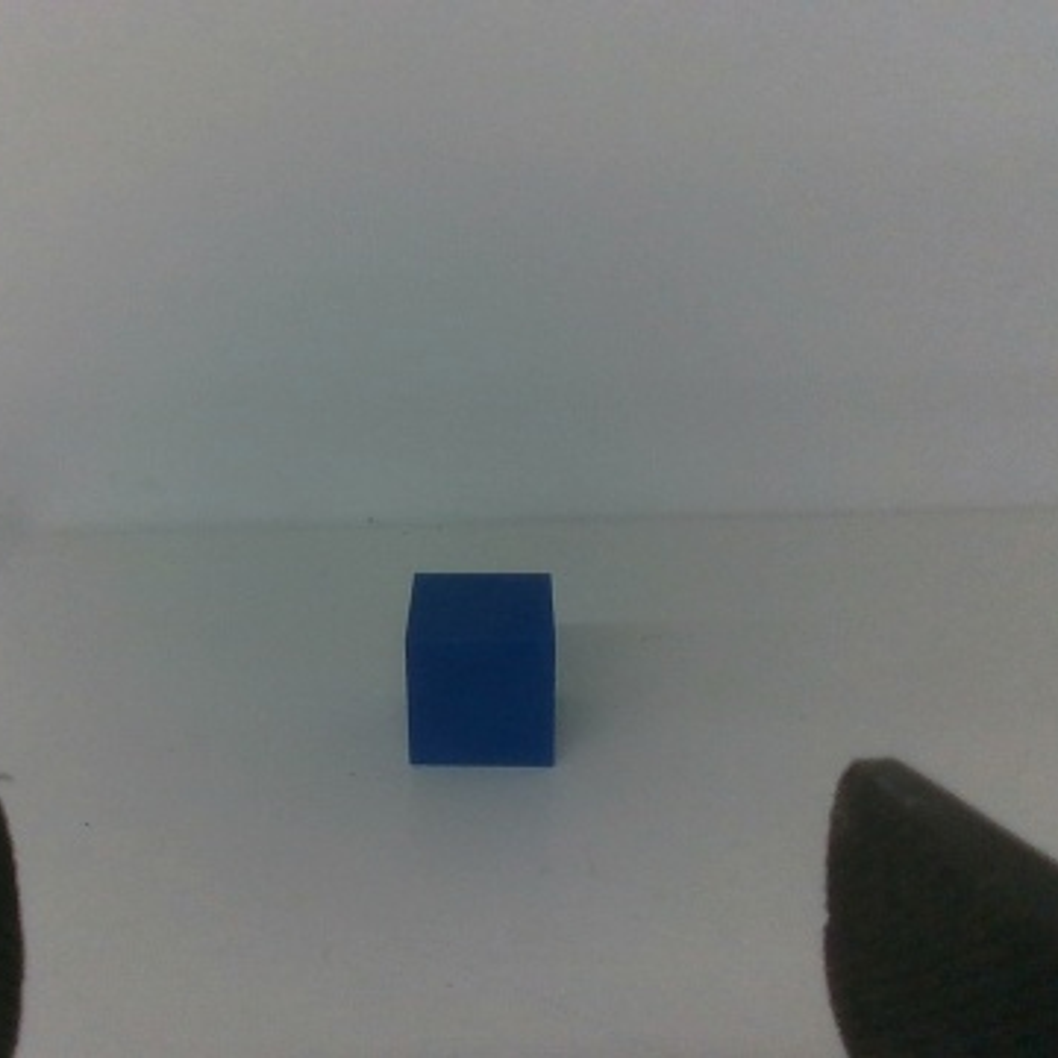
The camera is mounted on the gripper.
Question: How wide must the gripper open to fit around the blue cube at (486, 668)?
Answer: About 4.8 cm

